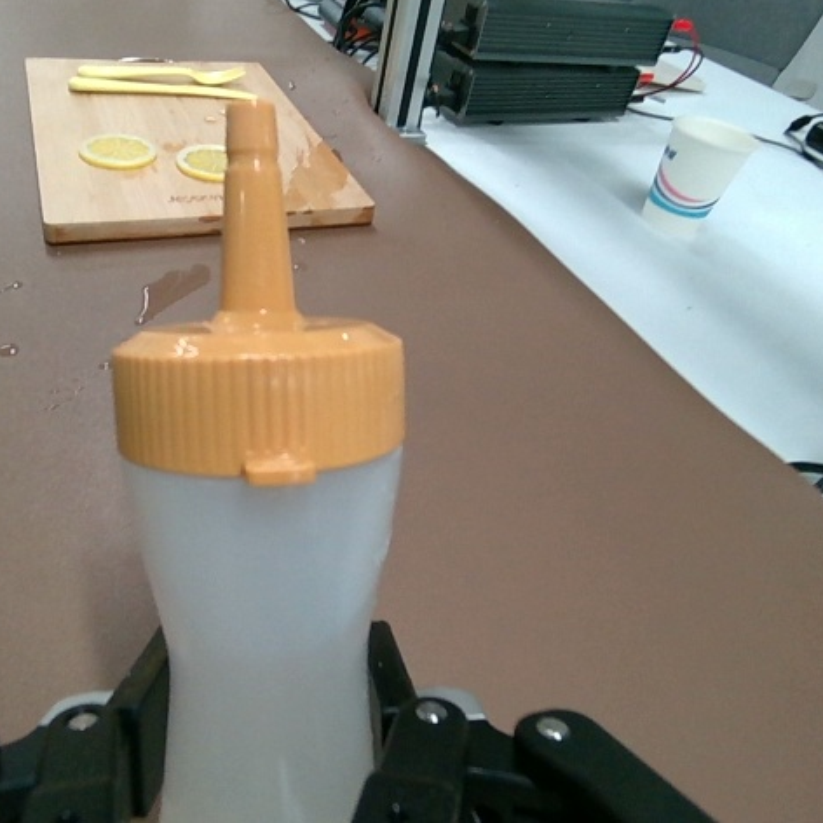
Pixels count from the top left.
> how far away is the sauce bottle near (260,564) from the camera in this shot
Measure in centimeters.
12
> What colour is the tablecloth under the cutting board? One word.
Brown
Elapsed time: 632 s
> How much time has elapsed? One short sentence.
The elapsed time is 632 s.
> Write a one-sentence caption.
A robot gripper holds a squeeze bottle over a table with lemon slices on a wooden board.
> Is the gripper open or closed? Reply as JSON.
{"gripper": "closed"}
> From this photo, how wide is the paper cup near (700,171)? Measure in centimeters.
6
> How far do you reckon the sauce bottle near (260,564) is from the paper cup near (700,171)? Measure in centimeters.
61
